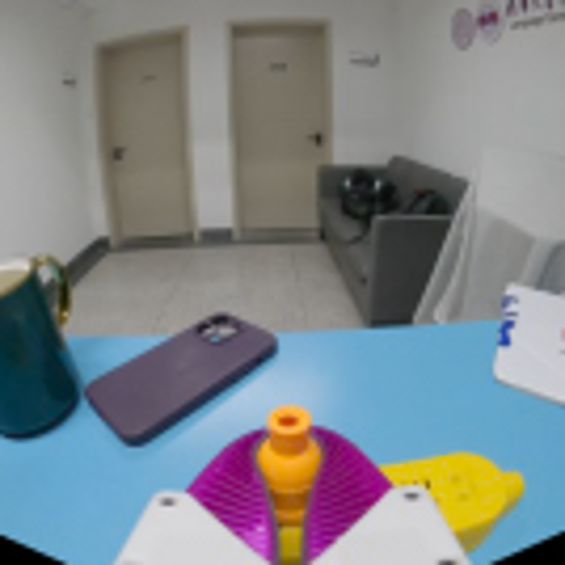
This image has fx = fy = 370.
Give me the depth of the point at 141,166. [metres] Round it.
3.4 m

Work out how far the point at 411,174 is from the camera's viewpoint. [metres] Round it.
2.7 m

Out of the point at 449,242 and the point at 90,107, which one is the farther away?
The point at 90,107

